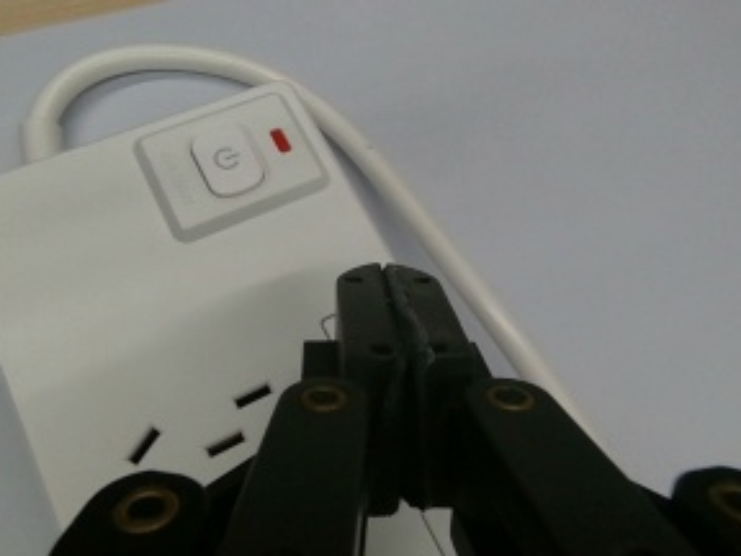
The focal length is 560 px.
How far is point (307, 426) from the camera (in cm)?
6.8
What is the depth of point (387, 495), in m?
0.08
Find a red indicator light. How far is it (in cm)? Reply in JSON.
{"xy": [279, 135], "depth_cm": 13.4}
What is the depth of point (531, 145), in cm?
17.6
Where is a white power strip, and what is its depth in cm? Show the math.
Position in the image: (158, 250)
Opposite edges: (1, 364), (375, 234)
Size in pixels = √((375 − 1)² + (364 − 234)²) = 396 px
True size ≈ 8.4 cm
Distance from the camera = focal length × true size / size in pixels = 560 × 8.4 / 396 = 11.9 cm
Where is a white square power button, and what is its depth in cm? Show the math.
Position in the image: (225, 155)
Opposite edges: (201, 173), (254, 146)
Size in pixels = √((254 − 201)² + (173 − 146)²) = 59 px
True size ≈ 1.4 cm
Distance from the camera = focal length × true size / size in pixels = 560 × 1.4 / 59 = 13.3 cm
